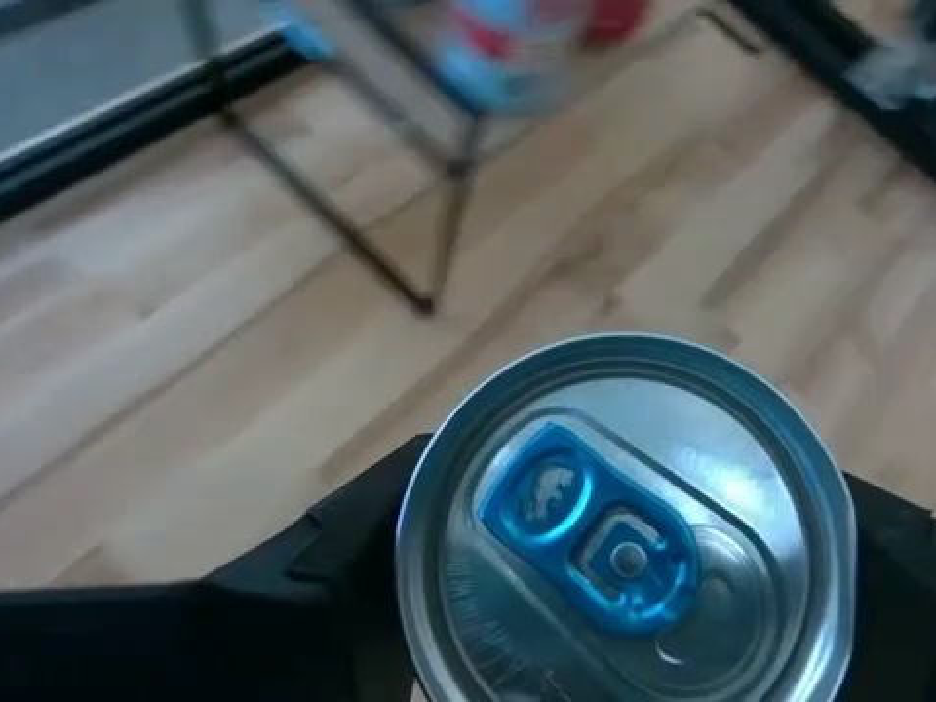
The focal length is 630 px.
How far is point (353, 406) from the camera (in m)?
0.367
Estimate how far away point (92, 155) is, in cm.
37.5
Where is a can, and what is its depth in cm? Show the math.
Pixel: (628, 525)
Endpoints: (400, 518), (852, 516)
Apparent size = sqrt((852 - 400)^2 + (518 - 516)^2) = 452 px
Actual size ≈ 5.6 cm
Depth = focal length * actual size / apparent size = 630 * 5.6 / 452 = 7.8 cm
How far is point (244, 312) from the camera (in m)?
0.372
